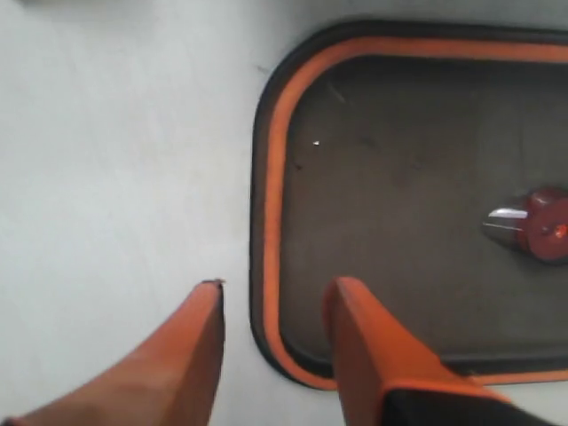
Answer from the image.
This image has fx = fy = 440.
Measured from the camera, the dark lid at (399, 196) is 18 centimeters away.
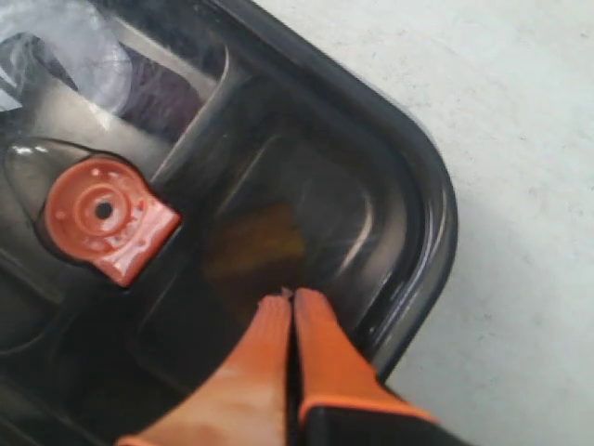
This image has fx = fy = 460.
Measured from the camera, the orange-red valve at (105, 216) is 13 centimeters away.
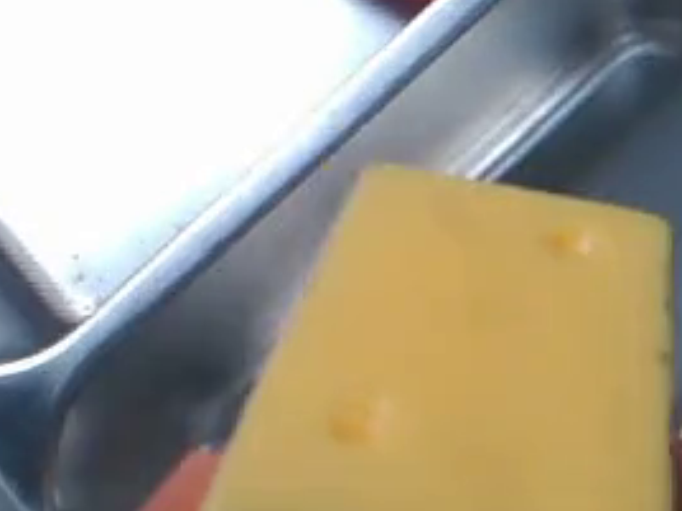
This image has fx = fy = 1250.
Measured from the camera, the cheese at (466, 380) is 10 centimeters away.
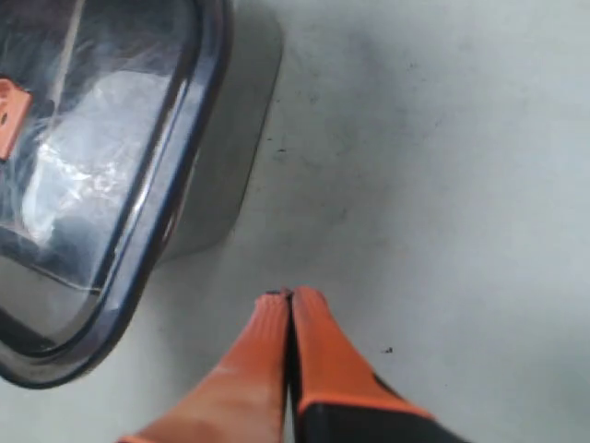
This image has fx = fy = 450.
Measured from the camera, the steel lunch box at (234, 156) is 19 centimeters away.
